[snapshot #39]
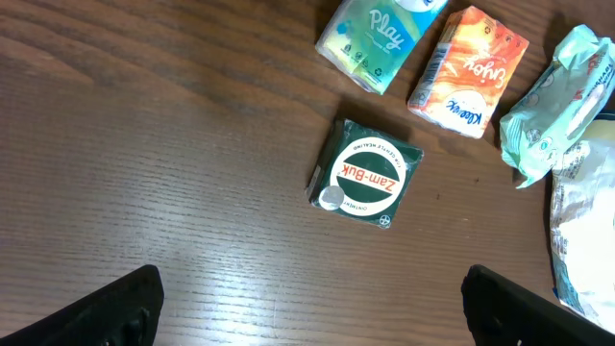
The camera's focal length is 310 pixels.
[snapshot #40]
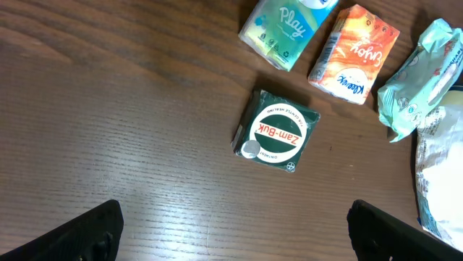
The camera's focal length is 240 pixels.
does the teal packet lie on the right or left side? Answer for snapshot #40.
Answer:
right
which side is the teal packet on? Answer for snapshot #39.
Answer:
right
